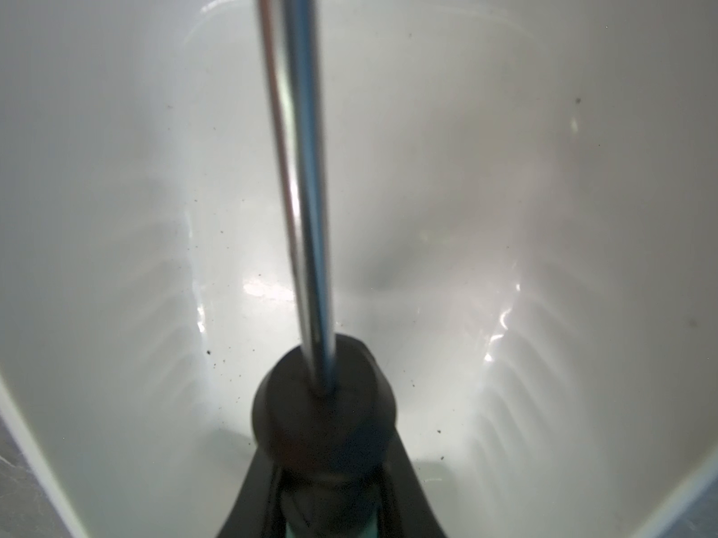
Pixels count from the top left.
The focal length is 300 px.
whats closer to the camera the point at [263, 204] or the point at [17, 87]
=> That's the point at [17, 87].
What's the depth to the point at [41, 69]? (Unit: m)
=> Approximately 0.070m.
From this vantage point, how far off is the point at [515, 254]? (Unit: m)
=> Its depth is about 0.115m.
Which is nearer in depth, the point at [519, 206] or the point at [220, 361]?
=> Pretty sure it's the point at [519, 206].
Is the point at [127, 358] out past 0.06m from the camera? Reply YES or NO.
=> YES.
